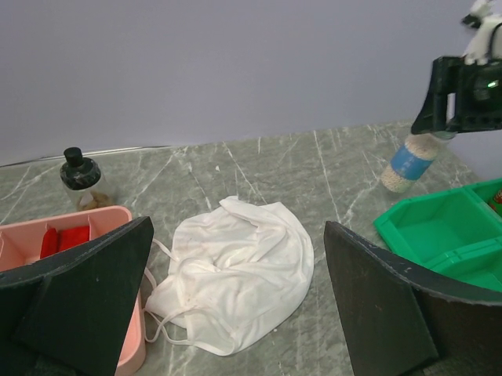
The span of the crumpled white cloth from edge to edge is 27.7 cm.
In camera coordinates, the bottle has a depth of 53.7 cm.
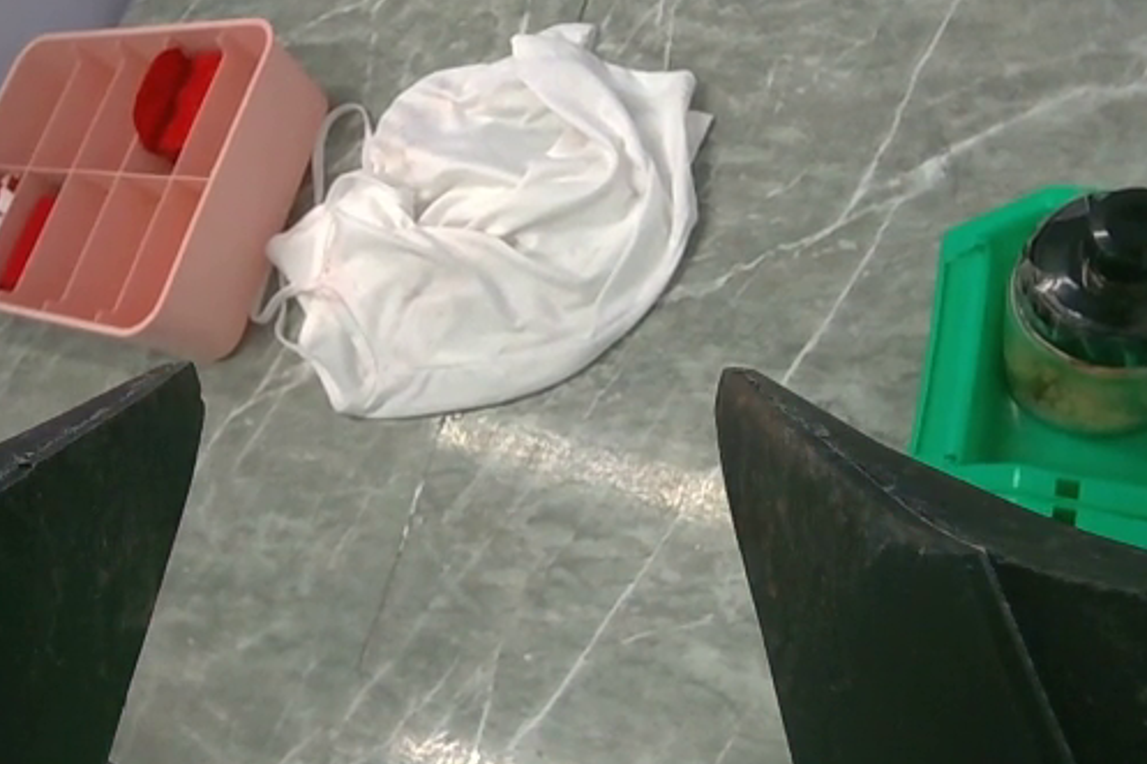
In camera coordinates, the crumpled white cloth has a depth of 53.4 cm.
